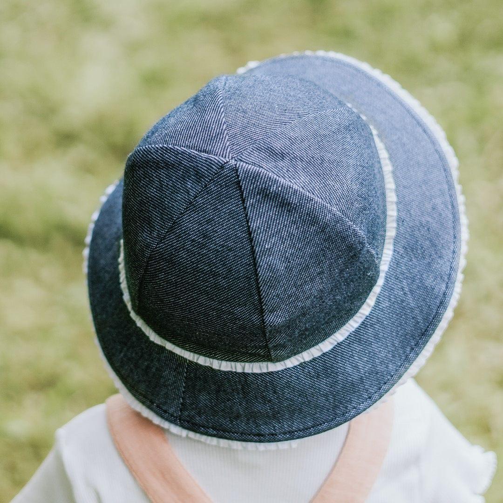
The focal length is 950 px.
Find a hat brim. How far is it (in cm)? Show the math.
Location: (356, 354)
Edges: (160, 423), (453, 158)
Apparent span = sqrt((453 - 160)^2 + (423 - 158)^2) = 395 px
True span: about 25.9 cm
Distance = focal length * true span / apparent span = 950 * 25.9 / 395 = 62.3 cm
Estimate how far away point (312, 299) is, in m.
0.544
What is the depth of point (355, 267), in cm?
55.1
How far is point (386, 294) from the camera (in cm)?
61.0
